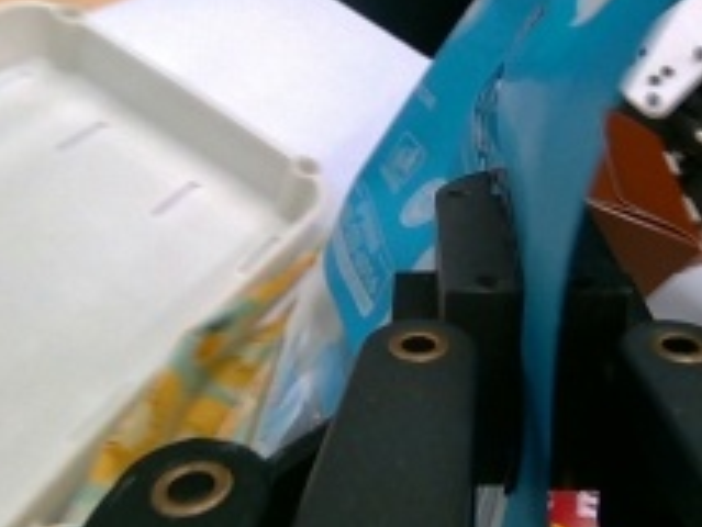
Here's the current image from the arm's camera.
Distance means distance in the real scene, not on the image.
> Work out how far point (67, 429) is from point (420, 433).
276 mm.
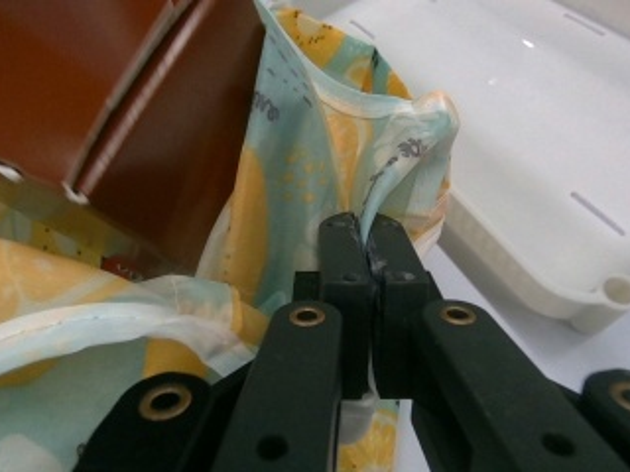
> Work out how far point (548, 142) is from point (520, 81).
57 mm.
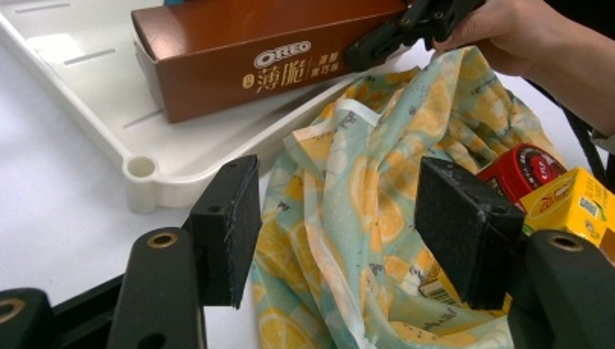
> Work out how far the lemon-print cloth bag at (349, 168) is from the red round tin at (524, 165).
150 mm.
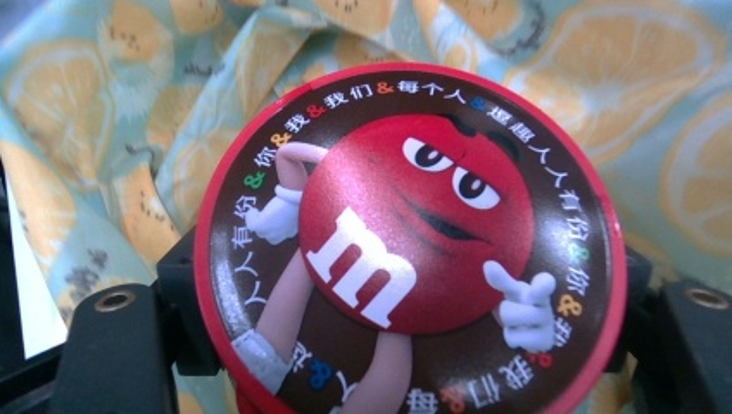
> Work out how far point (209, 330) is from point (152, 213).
92 mm.
